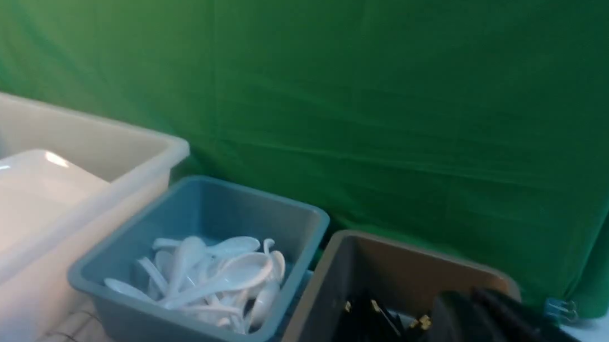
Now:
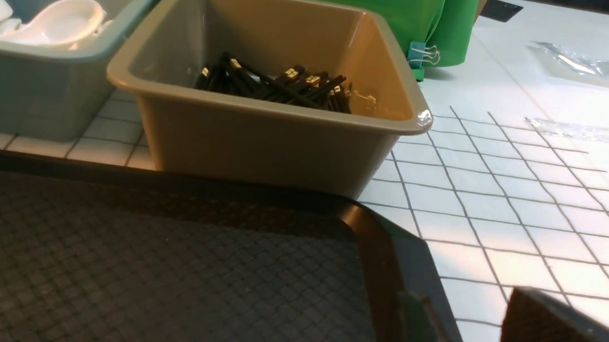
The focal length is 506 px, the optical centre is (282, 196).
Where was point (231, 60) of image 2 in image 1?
[371, 301]
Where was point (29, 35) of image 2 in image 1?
[216, 282]
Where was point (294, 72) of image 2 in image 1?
[428, 321]
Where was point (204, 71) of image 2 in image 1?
[347, 305]
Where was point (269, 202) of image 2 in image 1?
out of view
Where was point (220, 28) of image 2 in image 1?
[365, 268]
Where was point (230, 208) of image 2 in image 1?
out of view
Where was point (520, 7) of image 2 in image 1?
out of view
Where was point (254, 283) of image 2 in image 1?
out of view
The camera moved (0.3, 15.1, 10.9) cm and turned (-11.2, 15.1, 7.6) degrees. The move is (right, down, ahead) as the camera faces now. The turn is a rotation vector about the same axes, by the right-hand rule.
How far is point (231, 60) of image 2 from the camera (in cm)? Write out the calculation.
Same point in image 1: (371, 301)
Lens distortion: small
Without the rotation = (371, 301) rotated by (11.2, -15.1, -7.6) degrees = (242, 196)
Parallax in y = 196 - 60 = 136 px
Pixels from centre = 196 - 196 = 0 px
Depth = (focal length * move down - pixels from centre * move ahead) / parallax = (506 * 15.1 - 0 * 10.9) / 136 = (7640.6 - 0) / 136 = 7640.6 / 136 = 56.2 cm
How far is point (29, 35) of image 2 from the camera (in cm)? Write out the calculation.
Same point in image 1: (216, 282)
Lens distortion: small
Without the rotation = (216, 282) rotated by (11.2, -15.1, -7.6) degrees = (81, 202)
Parallax in y = 202 - 35 = 167 px
Pixels from centre = 202 - 196 = 6 px
Depth = (focal length * move down - pixels from centre * move ahead) / parallax = (506 * 15.1 - 6 * 10.9) / 167 = (7640.6 - 65.4) / 167 = 7575.2 / 167 = 45.4 cm
